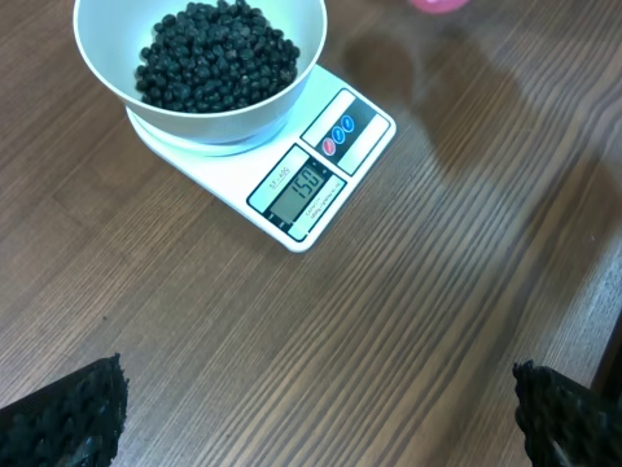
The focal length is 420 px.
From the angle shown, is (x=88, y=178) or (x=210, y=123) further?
(x=88, y=178)

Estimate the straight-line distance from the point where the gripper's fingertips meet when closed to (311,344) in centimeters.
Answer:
23.2

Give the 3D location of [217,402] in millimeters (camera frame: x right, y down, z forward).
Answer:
(-67, 122, 305)

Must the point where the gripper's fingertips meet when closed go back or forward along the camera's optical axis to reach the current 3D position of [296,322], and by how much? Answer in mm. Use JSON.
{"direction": "forward", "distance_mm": 231}

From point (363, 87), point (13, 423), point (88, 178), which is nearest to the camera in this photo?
point (13, 423)

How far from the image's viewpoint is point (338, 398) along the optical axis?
1.020 ft

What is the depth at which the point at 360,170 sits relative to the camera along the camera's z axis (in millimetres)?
354

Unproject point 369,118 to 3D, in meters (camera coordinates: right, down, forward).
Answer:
(0.052, -0.101, 0.368)

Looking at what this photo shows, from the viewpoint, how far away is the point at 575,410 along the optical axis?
0.245 ft

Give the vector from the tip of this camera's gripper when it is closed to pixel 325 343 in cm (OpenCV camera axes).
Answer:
(0.8, 5.0, 22.8)

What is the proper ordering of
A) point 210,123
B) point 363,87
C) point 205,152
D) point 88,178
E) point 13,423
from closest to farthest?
point 13,423 → point 210,123 → point 205,152 → point 88,178 → point 363,87

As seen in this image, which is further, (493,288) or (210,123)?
(493,288)

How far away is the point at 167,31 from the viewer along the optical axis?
0.335 meters

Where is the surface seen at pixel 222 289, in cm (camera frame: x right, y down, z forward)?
(-6.8, 4.4, 33.0)

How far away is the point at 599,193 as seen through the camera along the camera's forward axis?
15.06 inches

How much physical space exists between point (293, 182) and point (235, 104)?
74mm

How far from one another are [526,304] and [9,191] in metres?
0.431

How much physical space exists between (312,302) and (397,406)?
3.95 inches

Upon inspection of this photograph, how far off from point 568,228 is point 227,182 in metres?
0.303

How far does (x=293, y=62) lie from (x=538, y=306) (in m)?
0.286

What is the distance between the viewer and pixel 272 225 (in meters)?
0.331

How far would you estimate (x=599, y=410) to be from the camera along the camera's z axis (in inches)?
2.73

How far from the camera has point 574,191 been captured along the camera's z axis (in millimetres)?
381

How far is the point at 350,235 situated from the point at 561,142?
0.235m

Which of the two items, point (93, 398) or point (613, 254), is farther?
point (613, 254)

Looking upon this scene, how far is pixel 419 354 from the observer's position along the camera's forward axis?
32.5cm

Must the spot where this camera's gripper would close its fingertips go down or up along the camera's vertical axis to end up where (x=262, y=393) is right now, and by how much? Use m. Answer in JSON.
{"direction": "down", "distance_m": 0.083}
